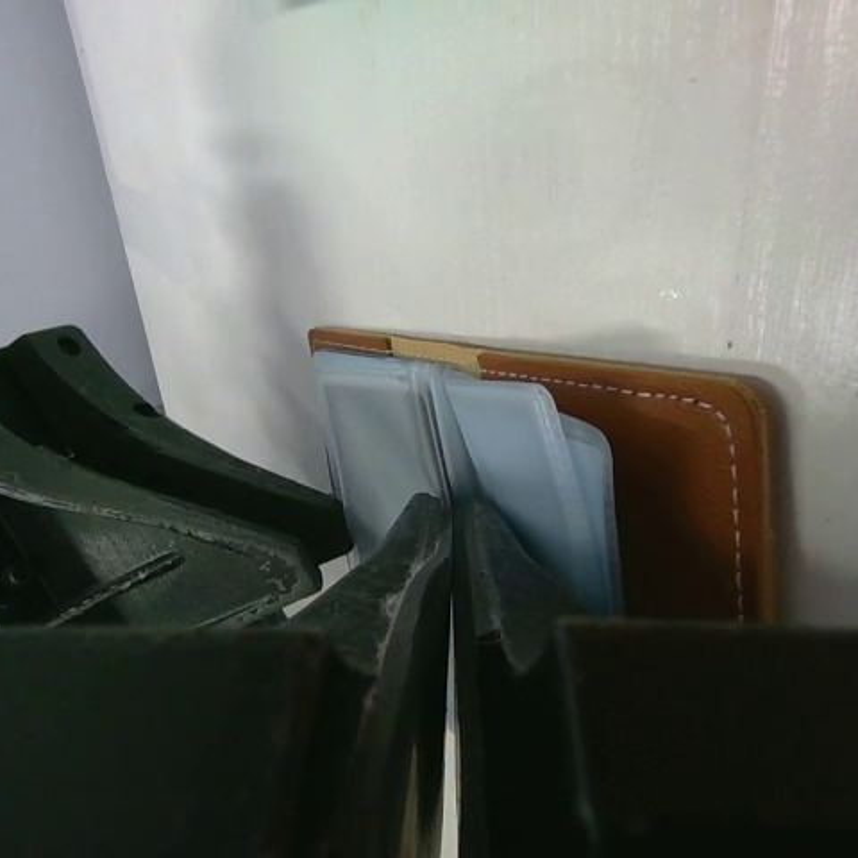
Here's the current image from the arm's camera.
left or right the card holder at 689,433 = right
